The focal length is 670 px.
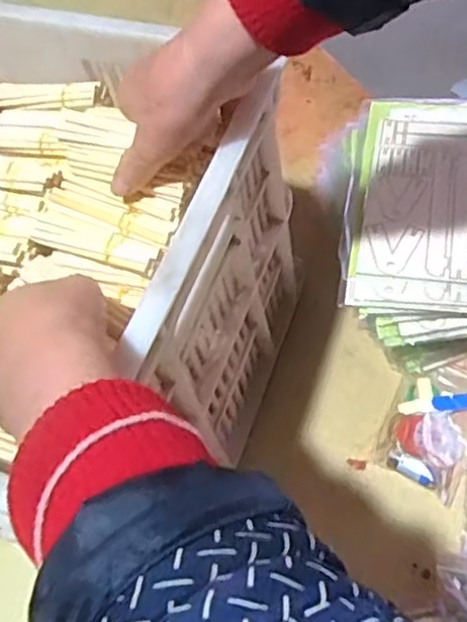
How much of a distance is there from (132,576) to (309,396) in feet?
1.323

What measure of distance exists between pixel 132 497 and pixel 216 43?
0.702 feet

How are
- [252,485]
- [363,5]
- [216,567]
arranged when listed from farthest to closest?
1. [363,5]
2. [252,485]
3. [216,567]

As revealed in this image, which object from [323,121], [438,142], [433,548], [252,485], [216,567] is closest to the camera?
[216,567]

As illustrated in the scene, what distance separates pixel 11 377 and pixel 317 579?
16.2 centimetres

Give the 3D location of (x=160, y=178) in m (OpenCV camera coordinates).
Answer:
(-0.044, -0.083, 0.414)

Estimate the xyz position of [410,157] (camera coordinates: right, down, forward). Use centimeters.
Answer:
(16.1, -14.0, 58.8)

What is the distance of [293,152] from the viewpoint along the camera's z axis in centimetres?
74.6

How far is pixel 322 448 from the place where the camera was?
56.2cm

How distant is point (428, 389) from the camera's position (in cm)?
56.5

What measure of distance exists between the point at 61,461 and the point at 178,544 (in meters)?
0.054

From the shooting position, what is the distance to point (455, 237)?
54.2cm

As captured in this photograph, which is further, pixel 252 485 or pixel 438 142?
pixel 438 142

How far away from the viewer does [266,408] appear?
22.93 inches

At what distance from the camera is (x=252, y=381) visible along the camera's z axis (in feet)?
1.875

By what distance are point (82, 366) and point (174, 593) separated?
108 millimetres

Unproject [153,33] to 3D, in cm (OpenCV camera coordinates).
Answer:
(-5.4, -18.9, 44.6)

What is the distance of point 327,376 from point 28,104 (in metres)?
0.331

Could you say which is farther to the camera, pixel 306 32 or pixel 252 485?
pixel 306 32

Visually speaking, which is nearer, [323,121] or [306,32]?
[306,32]

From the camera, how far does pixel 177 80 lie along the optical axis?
33.7cm

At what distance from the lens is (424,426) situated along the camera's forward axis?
538 millimetres

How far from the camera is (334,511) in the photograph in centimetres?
53.5
